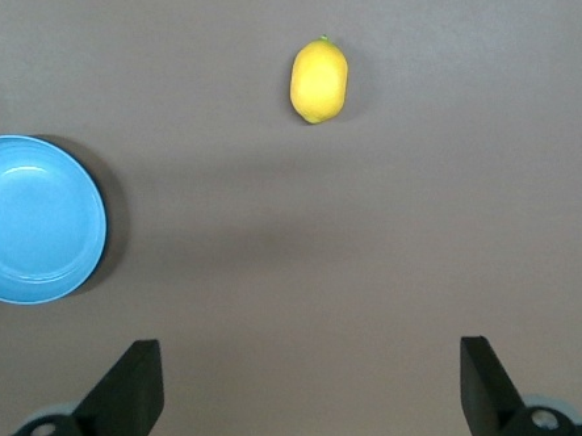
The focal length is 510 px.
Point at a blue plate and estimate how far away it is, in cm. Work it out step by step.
Position in the image: (17, 206)
Edges: (18, 135), (18, 302)
Apparent span = 302 − 135 = 167 px
True span ≈ 19.6 cm
Depth = focal length × true span / apparent span = 510 × 19.6 / 167 = 59.9 cm
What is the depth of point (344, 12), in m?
0.562
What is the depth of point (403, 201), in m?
0.593
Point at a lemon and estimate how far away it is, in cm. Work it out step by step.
Position in the image: (321, 68)
Edges: (315, 123), (322, 36)
Apparent span = √((322 − 315)² + (123 − 36)²) = 87 px
True span ≈ 9.1 cm
Depth = focal length × true span / apparent span = 510 × 9.1 / 87 = 53.3 cm
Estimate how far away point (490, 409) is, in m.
0.118
